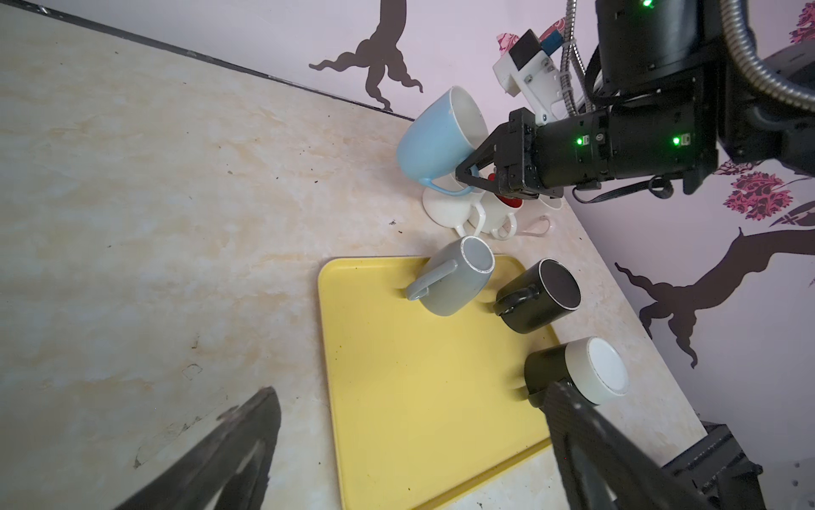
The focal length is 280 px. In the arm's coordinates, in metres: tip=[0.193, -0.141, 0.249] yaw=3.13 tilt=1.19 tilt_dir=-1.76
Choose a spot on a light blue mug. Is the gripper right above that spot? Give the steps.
Light blue mug: pixel (448, 131)
Spot straight below the gripper: (307, 460)
Gap right in the picture ≈ 0.065 m
Gap up in the picture ≈ 0.264 m
Picture right, in the arm's axes = (cos(yaw), sin(yaw)) = (cos(3.13), sin(3.13)) = (-1.000, 0.012)
Picture up, in the arm's axes = (-sin(yaw), cos(yaw)) = (-0.012, -1.000)
Move = gap right · picture right + gap up · picture up = 0.065 · (-1.000, 0.012) + 0.264 · (-0.012, -1.000) = (-0.068, -0.263) m
Goal = tip + move = (0.193, -0.141) + (-0.068, -0.263) = (0.125, -0.404) m
Length of the move = √((-0.068)² + (-0.263)²) = 0.272 m
Lined up (within 0.02 m)? 0.272 ≥ 0.02, so no
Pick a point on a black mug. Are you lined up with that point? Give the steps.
Black mug: pixel (541, 296)
Spot straight below the gripper: (307, 460)
Gap right in the picture ≈ 0.269 m
Gap up in the picture ≈ 0.176 m
Picture right, in the arm's axes = (cos(yaw), sin(yaw)) = (cos(3.13), sin(3.13)) = (-1.000, 0.012)
Picture up, in the arm's axes = (-sin(yaw), cos(yaw)) = (-0.012, -1.000)
Move = gap right · picture right + gap up · picture up = 0.269 · (-1.000, 0.012) + 0.176 · (-0.012, -1.000) = (-0.271, -0.173) m
Goal = tip + move = (0.193, -0.141) + (-0.271, -0.173) = (-0.078, -0.314) m
Length of the move = √((-0.271)² + (-0.173)²) = 0.322 m
Lined up (within 0.02 m)? 0.322 ≥ 0.02, so no
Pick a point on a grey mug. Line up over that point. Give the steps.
Grey mug: pixel (456, 271)
Spot straight below the gripper: (307, 460)
Gap right in the picture ≈ 0.129 m
Gap up in the picture ≈ 0.176 m
Picture right, in the arm's axes = (cos(yaw), sin(yaw)) = (cos(3.13), sin(3.13)) = (-1.000, 0.012)
Picture up, in the arm's axes = (-sin(yaw), cos(yaw)) = (-0.012, -1.000)
Move = gap right · picture right + gap up · picture up = 0.129 · (-1.000, 0.012) + 0.176 · (-0.012, -1.000) = (-0.131, -0.174) m
Goal = tip + move = (0.193, -0.141) + (-0.131, -0.174) = (0.062, -0.315) m
Length of the move = √((-0.131)² + (-0.174)²) = 0.218 m
Lined up before the move (within 0.02 m)? 0.218 ≥ 0.02, so no
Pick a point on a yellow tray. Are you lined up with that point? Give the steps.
Yellow tray: pixel (437, 423)
Spot straight below the gripper: (307, 460)
Gap right in the picture ≈ 0.141 m
Gap up in the picture ≈ 0.035 m
Picture right, in the arm's axes = (cos(yaw), sin(yaw)) = (cos(3.13), sin(3.13)) = (-1.000, 0.012)
Picture up, in the arm's axes = (-sin(yaw), cos(yaw)) = (-0.012, -1.000)
Move = gap right · picture right + gap up · picture up = 0.141 · (-1.000, 0.012) + 0.035 · (-0.012, -1.000) = (-0.141, -0.033) m
Goal = tip + move = (0.193, -0.141) + (-0.141, -0.033) = (0.052, -0.174) m
Length of the move = √((-0.141)² + (-0.033)²) = 0.145 m
Lined up (within 0.02 m)? 0.145 ≥ 0.02, so no
